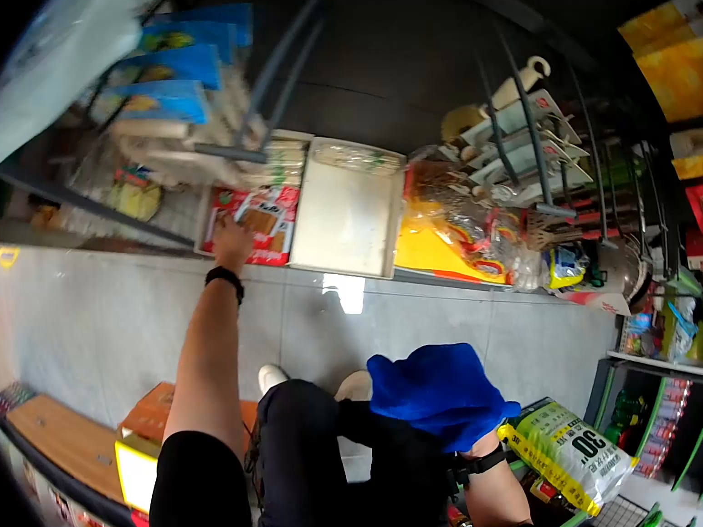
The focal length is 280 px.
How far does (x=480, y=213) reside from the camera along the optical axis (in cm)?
67.1

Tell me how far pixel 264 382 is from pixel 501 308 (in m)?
0.936

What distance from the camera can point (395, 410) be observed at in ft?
1.022

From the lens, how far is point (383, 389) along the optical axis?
1.054 ft

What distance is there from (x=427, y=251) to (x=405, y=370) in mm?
595

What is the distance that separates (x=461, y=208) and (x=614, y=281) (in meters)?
0.593

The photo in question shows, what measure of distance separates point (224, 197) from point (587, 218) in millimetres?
810

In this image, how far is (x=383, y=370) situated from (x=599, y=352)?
5.385 ft

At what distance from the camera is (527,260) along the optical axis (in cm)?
75.4

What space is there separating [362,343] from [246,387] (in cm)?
41.3

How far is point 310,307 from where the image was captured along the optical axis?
0.880 meters

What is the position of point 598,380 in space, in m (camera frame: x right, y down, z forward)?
(1.412, 0.697, 1.044)

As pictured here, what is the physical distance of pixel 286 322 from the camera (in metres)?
0.856

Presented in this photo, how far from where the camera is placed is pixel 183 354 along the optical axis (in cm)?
26.2

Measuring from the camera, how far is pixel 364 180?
72.2cm

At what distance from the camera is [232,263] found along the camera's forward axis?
0.460 m

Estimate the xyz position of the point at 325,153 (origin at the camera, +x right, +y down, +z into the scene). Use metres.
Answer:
(-0.072, -0.281, 0.679)

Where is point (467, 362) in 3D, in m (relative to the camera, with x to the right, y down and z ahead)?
(0.125, 0.109, 0.274)
